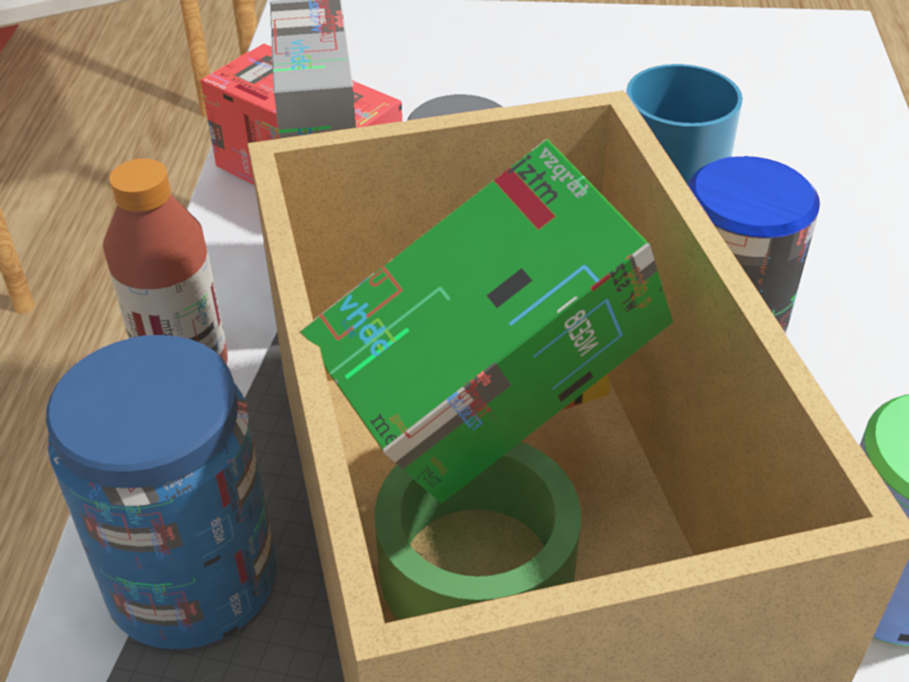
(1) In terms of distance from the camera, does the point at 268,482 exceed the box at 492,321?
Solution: yes
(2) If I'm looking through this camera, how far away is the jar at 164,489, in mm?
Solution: 482
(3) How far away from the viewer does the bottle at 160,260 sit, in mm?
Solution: 623
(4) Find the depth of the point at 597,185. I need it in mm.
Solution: 638
